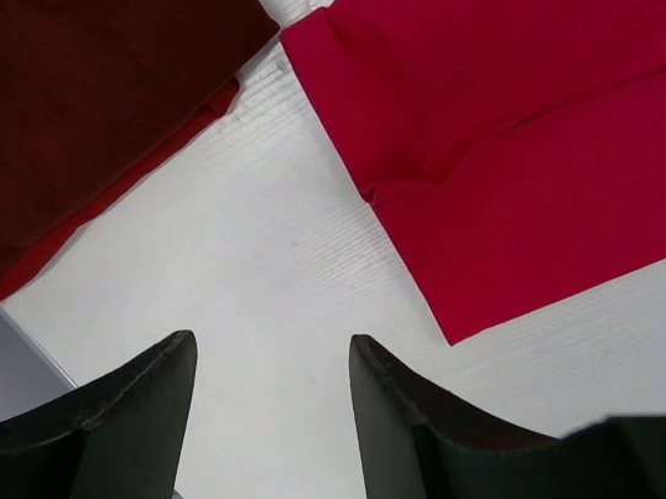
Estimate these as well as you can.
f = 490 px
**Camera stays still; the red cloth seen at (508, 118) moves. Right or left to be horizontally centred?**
left

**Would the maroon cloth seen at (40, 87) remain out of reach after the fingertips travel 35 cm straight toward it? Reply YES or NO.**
NO

